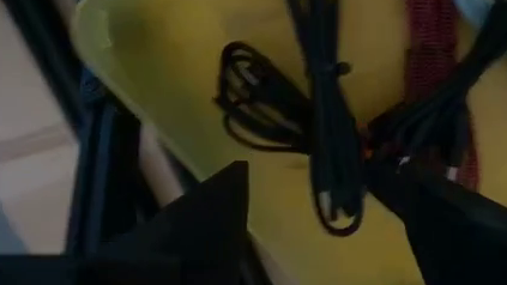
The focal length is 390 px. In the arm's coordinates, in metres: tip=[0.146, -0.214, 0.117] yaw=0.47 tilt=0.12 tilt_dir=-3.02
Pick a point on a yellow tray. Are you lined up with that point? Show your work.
Yellow tray: at (148, 29)
Where the gripper would land: (333, 95)
Offset right in the image ≈ -0.112 m
Offset up in the image ≈ 0.031 m
Image right, in the arm's axes = (cos(yaw), sin(yaw)) = (cos(0.47), sin(0.47)) = (0.892, 0.453)
Image up, in the arm's axes = (-sin(yaw), cos(yaw)) = (-0.453, 0.892)
Move = offset right × image right + offset up × image up = -0.112 × (0.892, 0.453) + 0.031 × (-0.453, 0.892) = (-0.114, -0.023) m
Target = tip + move = (0.146, -0.214) + (-0.114, -0.023) = (0.032, -0.237) m
Distance to move = √((-0.114)² + (-0.023)²) = 0.116 m
Lined up (within 0.02 m)? 0.116 ≥ 0.02, so no
